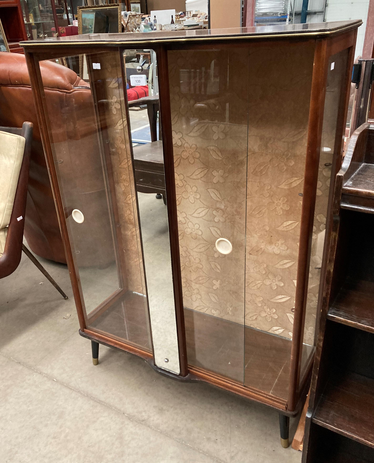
Input: Edge to edge, how wide is the walnut display cabinet located at (216,199)? (in m)
Output: Roughly 0.80m.
Input: Identify the larger of the walnut display cabinet located at (216,199) and the glass panel located at (240,203).
Output: The walnut display cabinet.
